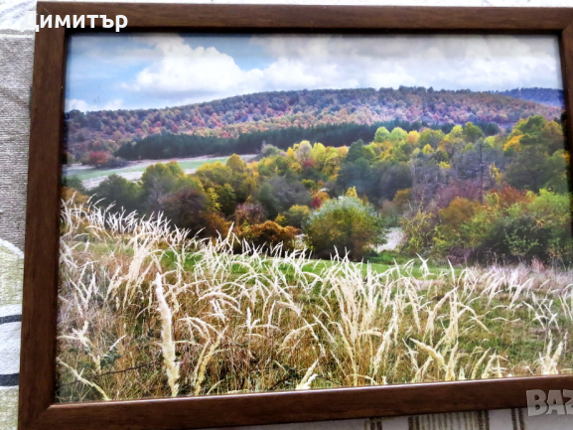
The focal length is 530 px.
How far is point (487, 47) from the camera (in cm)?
31.8
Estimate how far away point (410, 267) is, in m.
0.299
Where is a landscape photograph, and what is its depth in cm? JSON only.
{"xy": [314, 215], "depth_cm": 29.9}
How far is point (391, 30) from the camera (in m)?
0.311
